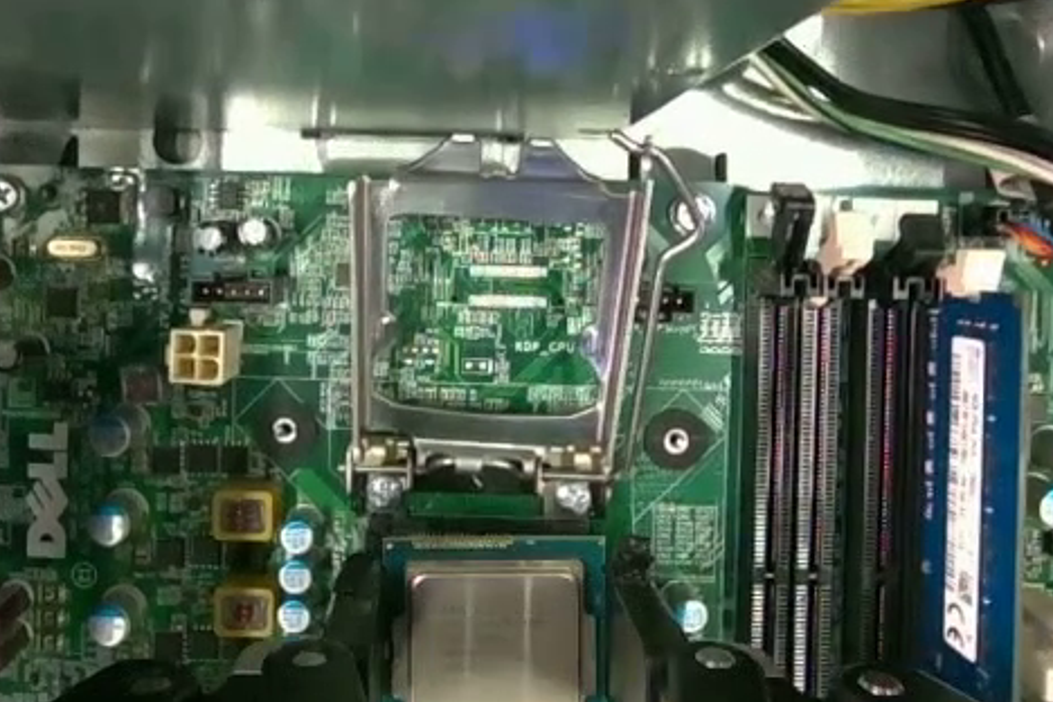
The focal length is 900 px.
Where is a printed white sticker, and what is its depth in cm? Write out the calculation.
Location: (970, 356)
Edges: (959, 653), (969, 338)
Size in the image = √((969 - 959)² + (653 - 338)²) = 315 px
Actual size ≈ 5.3 cm
Distance = focal length · actual size / size in the image = 900 · 5.3 / 315 = 15.1 cm
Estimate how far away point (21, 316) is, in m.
0.17
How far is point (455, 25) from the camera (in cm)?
8.8
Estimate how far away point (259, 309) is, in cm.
17.2
